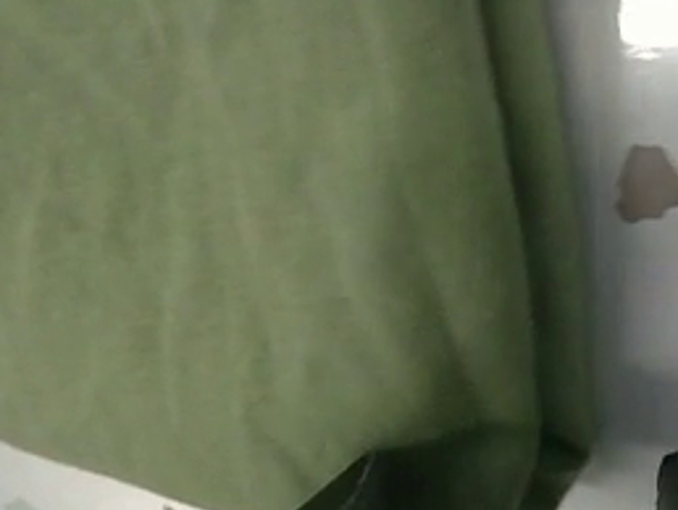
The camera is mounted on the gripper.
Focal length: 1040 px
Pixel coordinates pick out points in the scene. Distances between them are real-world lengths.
Point (x=130, y=395) and point (x=437, y=448) sit about 2.1 inches from each other.
Point (x=613, y=295) and point (x=419, y=30) sit about 1.7 inches from each other.
Point (x=95, y=358) and point (x=668, y=161) sit about 3.8 inches from each other.
From the lens, point (x=419, y=30) is about 4.5 inches away.
Depth comparison of point (x=668, y=161) and point (x=130, y=395): the farther is point (x=130, y=395).
The distance between the lens and point (x=663, y=272) is 5.0 inches.
Measured from the camera, point (x=437, y=448) is 5.6 inches away.
Point (x=613, y=295) has a depth from the camera of 5.2 inches.
